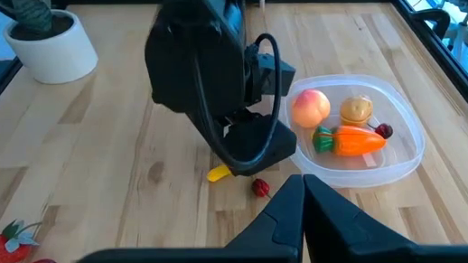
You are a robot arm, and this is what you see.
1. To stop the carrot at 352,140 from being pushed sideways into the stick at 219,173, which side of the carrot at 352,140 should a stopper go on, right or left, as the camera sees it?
left
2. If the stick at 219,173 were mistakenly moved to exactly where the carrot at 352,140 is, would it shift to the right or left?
right
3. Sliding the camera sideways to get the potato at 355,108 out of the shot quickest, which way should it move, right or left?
left
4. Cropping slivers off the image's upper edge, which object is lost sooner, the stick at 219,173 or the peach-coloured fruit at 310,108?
the peach-coloured fruit
